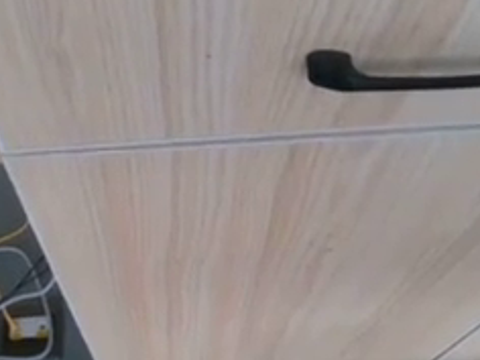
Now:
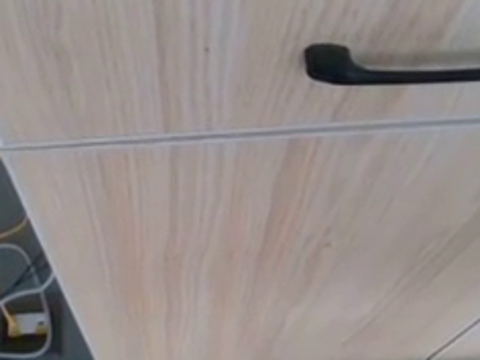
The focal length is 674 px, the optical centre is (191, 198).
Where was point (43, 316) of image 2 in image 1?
[45, 319]
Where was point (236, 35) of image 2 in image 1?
[238, 42]
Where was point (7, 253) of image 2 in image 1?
[8, 256]
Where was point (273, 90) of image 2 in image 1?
[274, 96]
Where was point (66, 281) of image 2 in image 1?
[66, 285]
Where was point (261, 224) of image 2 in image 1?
[262, 229]
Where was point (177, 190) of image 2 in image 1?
[179, 195]
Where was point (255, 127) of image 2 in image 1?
[256, 132]
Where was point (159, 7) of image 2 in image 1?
[161, 13]
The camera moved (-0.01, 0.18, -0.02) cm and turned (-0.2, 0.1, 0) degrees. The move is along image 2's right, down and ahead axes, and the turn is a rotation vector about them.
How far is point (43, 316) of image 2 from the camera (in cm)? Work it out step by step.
Match in image 1: (45, 319)
Lens distortion: small
Corrected for the turn = (45, 319) rotated by (0.2, -0.1, 0) degrees = (44, 317)
Disparity in x = 44 - 43 = 1 px, too small to triangulate
Estimated depth ≈ 105.1 cm
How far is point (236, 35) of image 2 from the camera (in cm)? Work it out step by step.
Match in image 1: (238, 42)
Lens distortion: small
Corrected for the turn = (238, 42) rotated by (0.2, -0.1, 0) degrees = (237, 40)
Disparity in y = 40 - 35 = 5 px, too small to triangulate
Estimated depth ≈ 29.2 cm
